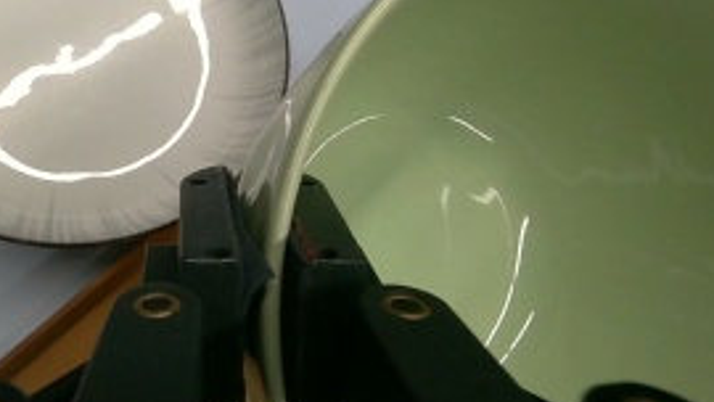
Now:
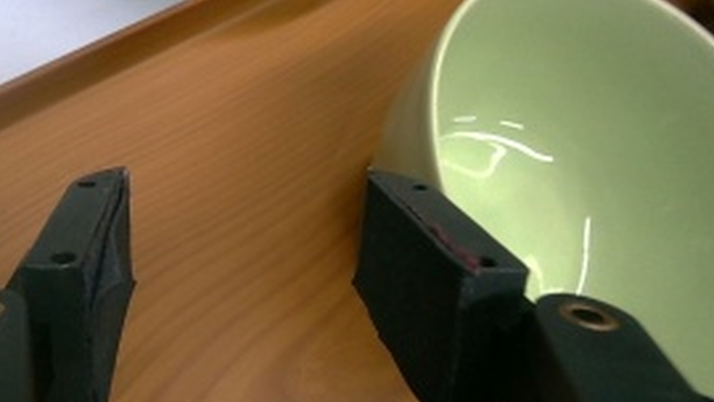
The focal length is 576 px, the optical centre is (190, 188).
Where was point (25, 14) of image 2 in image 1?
out of view
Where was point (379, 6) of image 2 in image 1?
hidden
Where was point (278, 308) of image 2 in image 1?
out of view
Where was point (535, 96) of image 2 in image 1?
hidden
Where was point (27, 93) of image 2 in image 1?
out of view
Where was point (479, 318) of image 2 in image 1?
on the gripper
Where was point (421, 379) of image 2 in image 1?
on the gripper
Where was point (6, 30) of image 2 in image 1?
out of view
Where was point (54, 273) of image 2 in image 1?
on the gripper
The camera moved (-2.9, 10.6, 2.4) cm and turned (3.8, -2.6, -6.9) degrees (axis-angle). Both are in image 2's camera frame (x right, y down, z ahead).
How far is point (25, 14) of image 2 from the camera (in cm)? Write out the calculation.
Match in image 1: out of view, so can't triangulate
Depth: about 19.0 cm
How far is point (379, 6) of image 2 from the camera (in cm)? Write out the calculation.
Match in image 1: hidden, so can't triangulate
Depth: about 22.7 cm
